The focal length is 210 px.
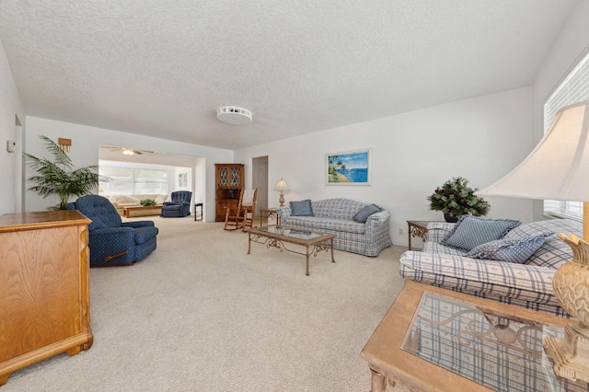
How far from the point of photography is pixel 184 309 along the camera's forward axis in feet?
5.94

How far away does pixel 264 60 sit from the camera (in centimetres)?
215

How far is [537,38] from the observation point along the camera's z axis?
1894 mm

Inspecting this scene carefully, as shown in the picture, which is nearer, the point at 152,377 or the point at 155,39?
the point at 152,377

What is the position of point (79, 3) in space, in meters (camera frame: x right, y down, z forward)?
(-1.51, -1.36, 1.50)

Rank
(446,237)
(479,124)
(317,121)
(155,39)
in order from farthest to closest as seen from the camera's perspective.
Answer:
(317,121), (479,124), (446,237), (155,39)

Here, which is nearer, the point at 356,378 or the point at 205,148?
the point at 356,378

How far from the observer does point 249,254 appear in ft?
11.0

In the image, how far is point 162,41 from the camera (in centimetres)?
188

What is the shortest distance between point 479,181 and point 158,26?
4248 mm

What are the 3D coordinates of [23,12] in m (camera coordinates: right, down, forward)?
(-2.01, -1.36, 1.58)

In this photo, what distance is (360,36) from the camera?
5.97 feet

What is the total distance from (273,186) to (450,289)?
5.08 m

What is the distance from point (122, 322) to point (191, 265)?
1.24m

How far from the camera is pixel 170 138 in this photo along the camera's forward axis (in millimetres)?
5395

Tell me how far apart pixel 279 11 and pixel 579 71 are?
2370mm

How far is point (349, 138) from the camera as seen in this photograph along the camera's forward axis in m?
4.41

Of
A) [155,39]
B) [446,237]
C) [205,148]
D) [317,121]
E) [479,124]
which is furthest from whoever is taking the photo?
[205,148]

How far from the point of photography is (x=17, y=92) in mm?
2811

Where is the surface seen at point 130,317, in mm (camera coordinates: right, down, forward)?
(-1306, 969, 1691)

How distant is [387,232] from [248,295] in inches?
110

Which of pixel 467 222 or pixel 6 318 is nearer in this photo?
pixel 6 318

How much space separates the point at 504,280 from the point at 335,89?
8.56 feet
